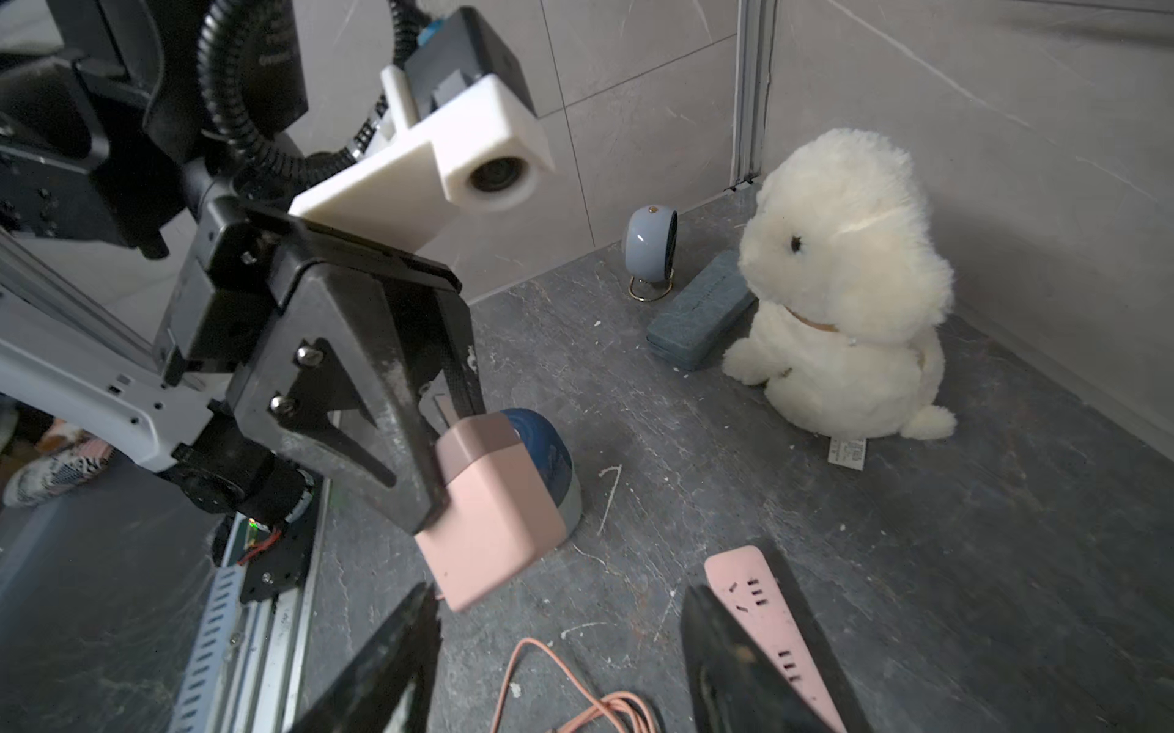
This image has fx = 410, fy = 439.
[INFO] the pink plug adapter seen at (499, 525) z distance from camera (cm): 11.7
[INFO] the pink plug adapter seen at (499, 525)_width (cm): 4.1
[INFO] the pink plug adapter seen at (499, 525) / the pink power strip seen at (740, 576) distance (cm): 26.0
